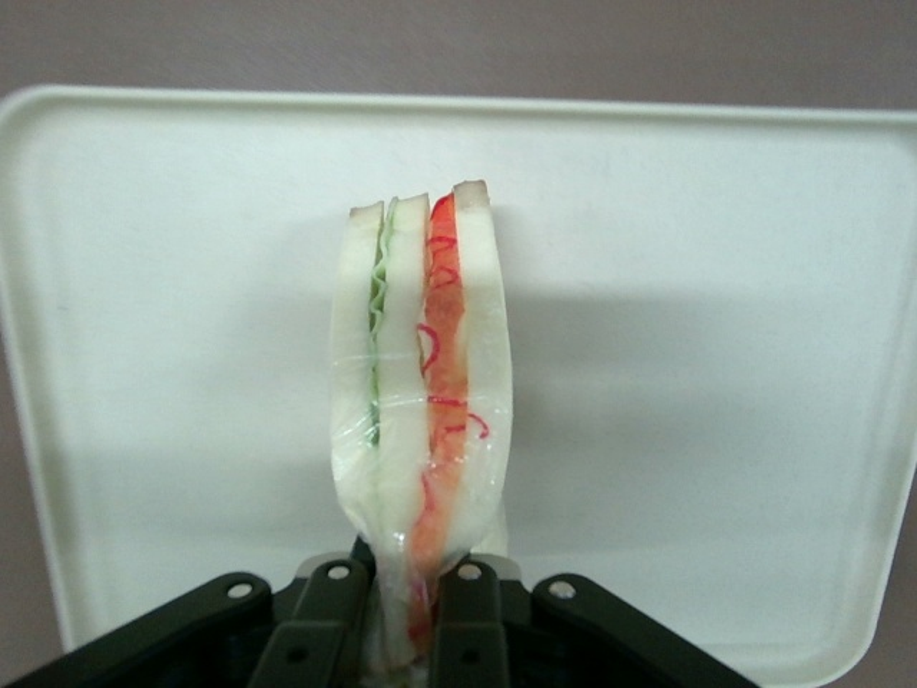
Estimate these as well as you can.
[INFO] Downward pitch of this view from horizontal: 76 degrees
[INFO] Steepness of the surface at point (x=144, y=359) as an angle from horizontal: 0 degrees
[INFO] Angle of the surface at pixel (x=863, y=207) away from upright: 89 degrees
